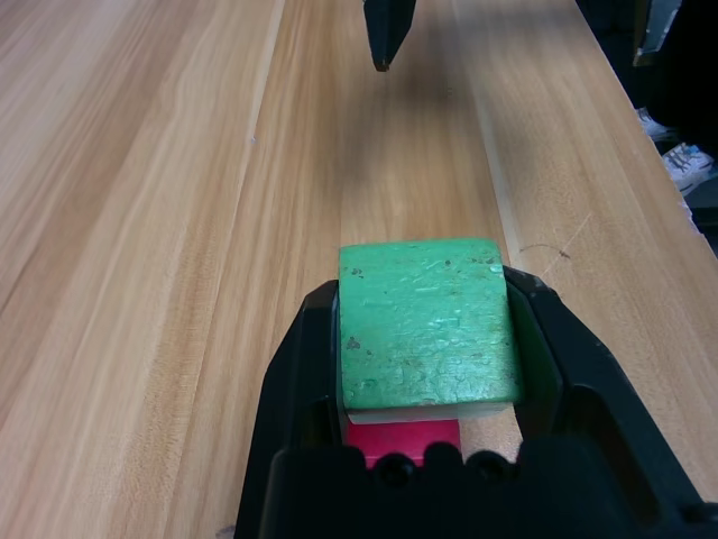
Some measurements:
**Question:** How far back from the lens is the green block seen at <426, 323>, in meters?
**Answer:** 0.108 m.

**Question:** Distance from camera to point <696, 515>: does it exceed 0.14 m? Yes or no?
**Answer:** No.

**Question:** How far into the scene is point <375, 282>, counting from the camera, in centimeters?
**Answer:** 11.4 cm.

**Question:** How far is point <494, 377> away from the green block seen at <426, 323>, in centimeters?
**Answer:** 2.0 cm.

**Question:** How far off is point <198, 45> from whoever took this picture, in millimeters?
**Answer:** 333 mm.

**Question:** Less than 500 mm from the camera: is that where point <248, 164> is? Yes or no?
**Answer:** Yes.

